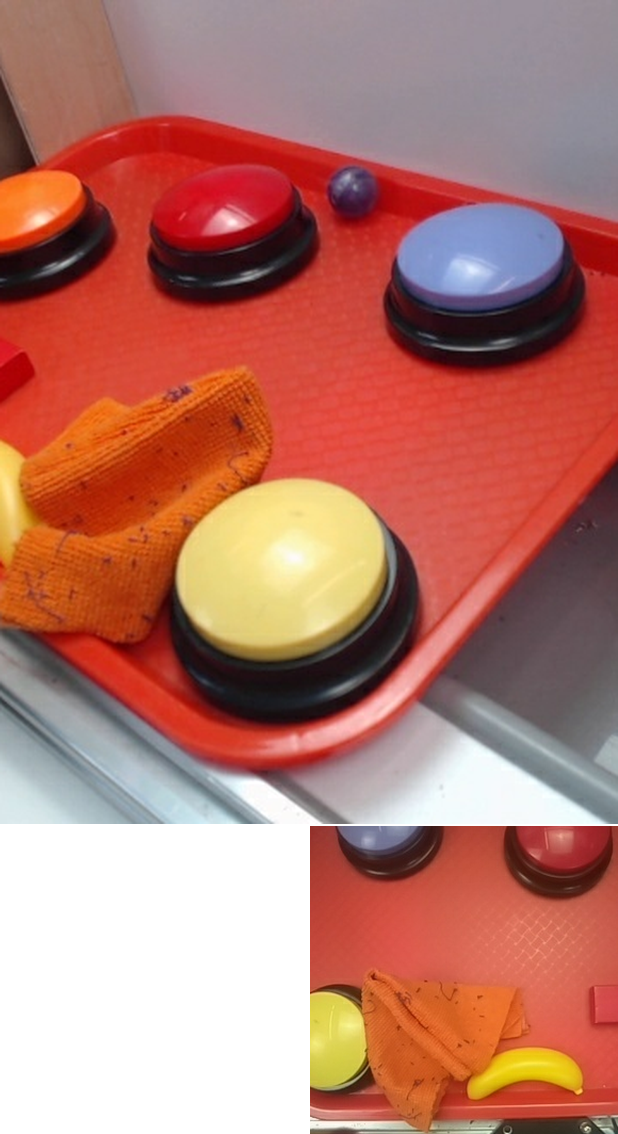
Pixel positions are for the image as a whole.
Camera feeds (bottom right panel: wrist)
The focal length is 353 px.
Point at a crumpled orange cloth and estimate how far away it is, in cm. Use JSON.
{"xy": [436, 1032], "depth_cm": 24.2}
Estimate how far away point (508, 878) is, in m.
0.290
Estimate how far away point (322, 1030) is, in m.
0.243
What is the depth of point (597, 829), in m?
0.259
